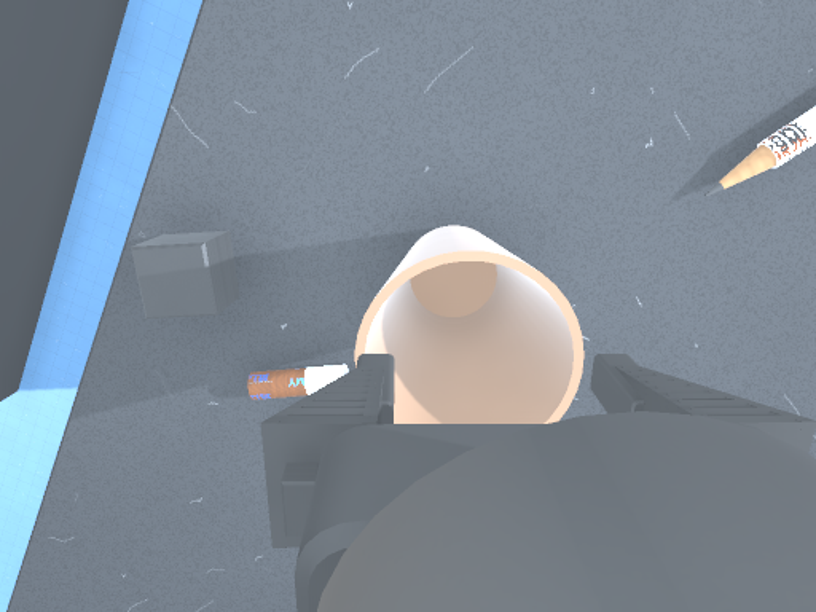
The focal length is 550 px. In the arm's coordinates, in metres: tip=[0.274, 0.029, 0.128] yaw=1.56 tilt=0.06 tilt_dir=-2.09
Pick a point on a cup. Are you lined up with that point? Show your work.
Cup: at (474, 335)
Where the gripper would land: (463, 261)
Gap right in the image ~ 0.004 m
Gap up in the image ~ -0.029 m
Image right, in the arm's axes = (cos(yaw), sin(yaw)) = (cos(1.56), sin(1.56)) = (0.011, 1.000)
Image up, in the arm's axes = (-sin(yaw), cos(yaw)) = (-1.000, 0.011)
Move = gap right * image right + gap up * image up = 0.004 * (0.011, 1.000) + (-0.029) * (-1.000, 0.011) = (0.029, 0.004) m
Goal = tip + move = (0.274, 0.029) + (0.029, 0.004) = (0.303, 0.033) m
Length of the move = sqrt(0.029**2 + 0.004**2) = 0.029 m
Lined up (within 0.02 m)? 0.029 >= 0.02, so no
